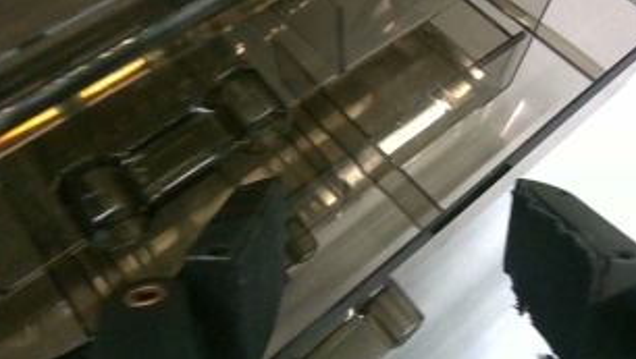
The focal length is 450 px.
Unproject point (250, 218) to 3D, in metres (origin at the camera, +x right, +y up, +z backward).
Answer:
(-0.012, -0.007, -0.082)

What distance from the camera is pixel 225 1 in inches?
2.47

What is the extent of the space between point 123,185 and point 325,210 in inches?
3.34

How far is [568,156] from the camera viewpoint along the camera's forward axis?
16.0 centimetres

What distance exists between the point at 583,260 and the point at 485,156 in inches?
3.89

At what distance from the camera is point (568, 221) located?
7.4 centimetres

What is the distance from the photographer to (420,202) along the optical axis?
0.151 metres

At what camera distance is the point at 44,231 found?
6.8cm

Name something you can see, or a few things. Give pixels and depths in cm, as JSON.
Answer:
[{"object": "box", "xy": [227, 104], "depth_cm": 7.2}]

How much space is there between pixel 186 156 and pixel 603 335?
0.229 ft

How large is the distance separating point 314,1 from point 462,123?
0.352ft

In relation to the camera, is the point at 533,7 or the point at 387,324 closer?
the point at 387,324

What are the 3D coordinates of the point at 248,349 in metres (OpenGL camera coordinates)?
(-0.011, -0.027, -0.072)

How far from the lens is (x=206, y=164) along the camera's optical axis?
0.071m

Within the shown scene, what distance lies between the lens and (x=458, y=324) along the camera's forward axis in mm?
137

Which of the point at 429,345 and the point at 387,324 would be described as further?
the point at 429,345

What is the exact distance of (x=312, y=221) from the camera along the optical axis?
0.144 metres

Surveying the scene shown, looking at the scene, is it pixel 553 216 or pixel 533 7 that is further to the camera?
pixel 533 7
